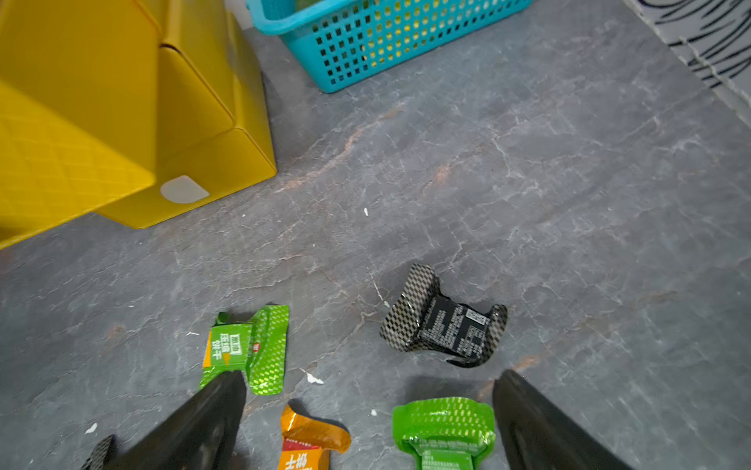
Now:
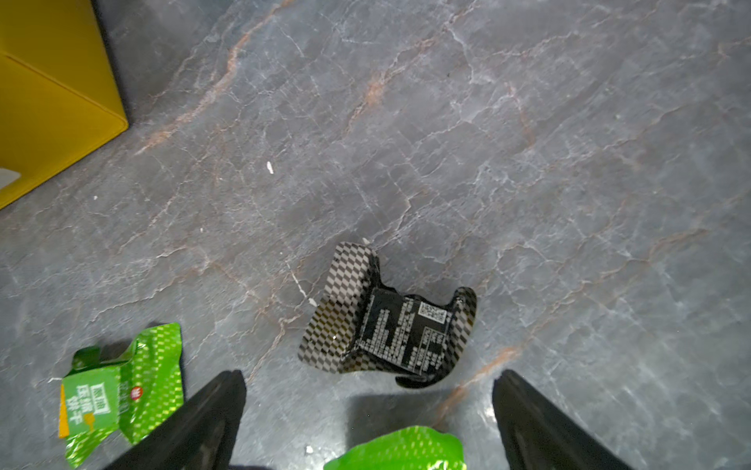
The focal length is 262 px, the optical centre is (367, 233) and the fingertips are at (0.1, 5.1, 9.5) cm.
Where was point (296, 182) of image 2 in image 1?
[383, 223]
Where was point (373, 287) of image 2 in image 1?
[434, 296]
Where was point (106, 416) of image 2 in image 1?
[238, 356]
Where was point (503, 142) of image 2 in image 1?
[529, 215]
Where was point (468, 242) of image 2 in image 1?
[502, 277]
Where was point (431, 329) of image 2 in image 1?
[474, 328]
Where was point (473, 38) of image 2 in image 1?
[510, 150]
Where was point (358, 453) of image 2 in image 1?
[415, 408]
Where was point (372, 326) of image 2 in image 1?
[433, 320]
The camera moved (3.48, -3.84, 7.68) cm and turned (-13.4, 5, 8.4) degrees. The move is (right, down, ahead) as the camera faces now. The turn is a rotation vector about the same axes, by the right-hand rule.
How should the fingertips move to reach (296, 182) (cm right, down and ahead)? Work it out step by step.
Match in image 1: (383, 223)
Lens distortion: small
Without the rotation = (383, 223) rotated by (13.4, -5, -8.4) degrees = (354, 160)
Parallax in x = 354 - 296 = 58 px
Pixels from centre = 354 - 367 = -13 px
Depth = (focal length * move right - pixels from centre * move ahead) / parallax = (262 * 3.48 - (-13) * 7.68) / 58 = (911.76 - (-99.84)) / 58 = 1011.6 / 58 = 17.4 cm
Right of the camera: about -4.7 cm
Down from the camera: about -3.2 cm
Offset = (right, down, depth) - fingertips = (-4.7, -3.2, 17.4) - (0.1, 5.1, 9.5) = (-4.8, -8.3, 7.9) cm
Between the fingers? no
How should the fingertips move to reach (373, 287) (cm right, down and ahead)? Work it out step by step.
Match in image 1: (434, 296)
Lens distortion: small
Without the rotation = (434, 296) rotated by (13.4, -5, -8.4) degrees = (413, 225)
Parallax in y = 225 - 287 = -62 px
Pixels from centre = 225 - 233 = -8 px
Depth = (focal length * move down - pixels from centre * move ahead) / parallax = (262 * (-3.84) - (-8) * 7.68) / (-62) = (-1006.08 - (-61.44)) / (-62) = -944.64 / (-62) = 15.2 cm
Right of the camera: about 0.3 cm
Down from the camera: about 2.9 cm
Offset = (right, down, depth) - fingertips = (0.3, 2.9, 15.2) - (0.1, 5.1, 9.5) = (0.2, -2.2, 5.7) cm
Between the fingers? no
